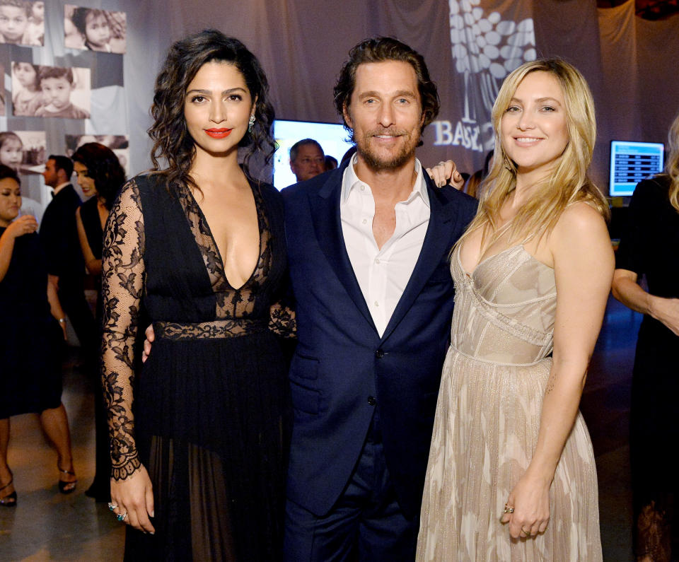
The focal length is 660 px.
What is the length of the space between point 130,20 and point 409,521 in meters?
4.90

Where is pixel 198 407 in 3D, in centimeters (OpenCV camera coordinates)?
(-38, 34, 177)

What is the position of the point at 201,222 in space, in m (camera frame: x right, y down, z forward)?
(-0.38, -0.16, 1.80)

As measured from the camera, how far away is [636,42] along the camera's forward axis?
10.0 meters

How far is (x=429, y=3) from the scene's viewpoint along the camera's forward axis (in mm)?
7078

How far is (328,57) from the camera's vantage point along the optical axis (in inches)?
251

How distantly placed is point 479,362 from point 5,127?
4.86m

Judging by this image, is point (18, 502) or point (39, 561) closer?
point (39, 561)

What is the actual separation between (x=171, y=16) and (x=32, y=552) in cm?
421

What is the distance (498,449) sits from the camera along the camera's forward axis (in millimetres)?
1714

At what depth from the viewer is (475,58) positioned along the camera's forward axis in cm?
771

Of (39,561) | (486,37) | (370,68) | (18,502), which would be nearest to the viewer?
(370,68)

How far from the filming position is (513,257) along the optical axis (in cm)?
169

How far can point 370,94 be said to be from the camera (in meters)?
2.02

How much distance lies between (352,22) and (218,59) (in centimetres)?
510

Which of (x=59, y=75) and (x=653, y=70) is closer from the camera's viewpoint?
(x=59, y=75)

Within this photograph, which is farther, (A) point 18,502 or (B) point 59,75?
(B) point 59,75

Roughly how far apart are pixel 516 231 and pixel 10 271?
2.89 m

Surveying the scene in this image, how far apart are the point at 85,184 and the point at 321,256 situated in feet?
8.21

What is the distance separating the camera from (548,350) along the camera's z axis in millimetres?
1765

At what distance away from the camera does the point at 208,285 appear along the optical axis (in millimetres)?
1757

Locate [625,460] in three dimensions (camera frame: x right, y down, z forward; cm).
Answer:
(176, 111, 404)

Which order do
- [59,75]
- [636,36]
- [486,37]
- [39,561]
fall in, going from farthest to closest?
[636,36] > [486,37] > [59,75] > [39,561]
